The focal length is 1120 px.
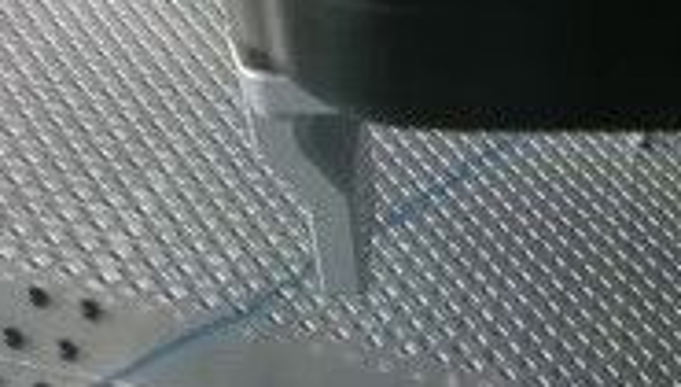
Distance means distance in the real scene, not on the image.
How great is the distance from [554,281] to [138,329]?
25.3 cm

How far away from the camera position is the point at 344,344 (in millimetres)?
646

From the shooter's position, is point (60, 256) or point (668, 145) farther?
point (668, 145)

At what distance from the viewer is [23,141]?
2.460 ft

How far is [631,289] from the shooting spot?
2.289ft

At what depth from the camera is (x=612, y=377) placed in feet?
2.107

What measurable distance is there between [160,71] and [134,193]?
127 millimetres

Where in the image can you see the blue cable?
[171,344]

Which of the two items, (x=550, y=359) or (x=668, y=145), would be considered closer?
(x=550, y=359)

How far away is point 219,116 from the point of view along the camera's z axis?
78.6 centimetres

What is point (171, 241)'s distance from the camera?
0.696m

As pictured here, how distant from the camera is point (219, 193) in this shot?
0.731 metres

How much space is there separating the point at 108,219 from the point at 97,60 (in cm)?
16.0

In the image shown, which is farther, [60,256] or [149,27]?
[149,27]

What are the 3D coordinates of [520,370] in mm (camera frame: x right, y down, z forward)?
(105, 103, 642)

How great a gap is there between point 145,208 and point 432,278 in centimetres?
18.3

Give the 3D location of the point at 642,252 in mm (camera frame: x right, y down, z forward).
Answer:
(199, 39, 724)

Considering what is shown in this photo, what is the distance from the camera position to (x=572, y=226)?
736 mm
